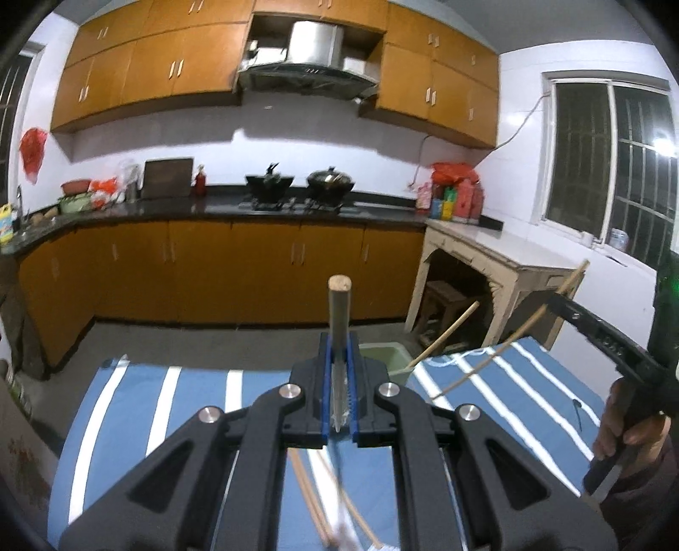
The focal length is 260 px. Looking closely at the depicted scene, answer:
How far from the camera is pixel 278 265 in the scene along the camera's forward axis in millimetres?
1450

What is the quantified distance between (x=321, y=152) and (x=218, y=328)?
4.676ft

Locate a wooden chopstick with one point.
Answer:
(340, 314)

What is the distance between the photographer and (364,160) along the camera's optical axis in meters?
1.865

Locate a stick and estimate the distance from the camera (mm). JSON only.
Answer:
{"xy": [446, 335], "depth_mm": 320}

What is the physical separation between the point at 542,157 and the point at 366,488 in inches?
82.90

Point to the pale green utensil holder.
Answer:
[388, 360]

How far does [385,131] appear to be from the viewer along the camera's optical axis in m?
1.807

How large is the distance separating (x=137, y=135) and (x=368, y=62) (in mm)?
1839

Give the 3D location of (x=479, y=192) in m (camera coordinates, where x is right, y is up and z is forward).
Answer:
(1.150, 0.688, 1.827)

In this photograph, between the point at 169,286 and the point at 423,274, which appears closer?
the point at 169,286

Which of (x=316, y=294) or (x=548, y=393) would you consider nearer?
(x=548, y=393)

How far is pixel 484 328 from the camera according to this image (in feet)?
5.700

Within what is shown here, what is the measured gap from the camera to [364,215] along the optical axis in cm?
153.8

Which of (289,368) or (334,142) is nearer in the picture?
(289,368)

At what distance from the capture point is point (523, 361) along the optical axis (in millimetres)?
577

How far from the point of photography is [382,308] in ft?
5.805

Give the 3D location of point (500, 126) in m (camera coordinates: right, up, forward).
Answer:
(1.346, 1.256, 1.596)

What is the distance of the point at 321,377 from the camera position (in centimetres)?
8.7

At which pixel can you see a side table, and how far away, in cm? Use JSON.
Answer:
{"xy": [501, 263], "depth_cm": 94.9}

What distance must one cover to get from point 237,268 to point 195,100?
118.0 centimetres
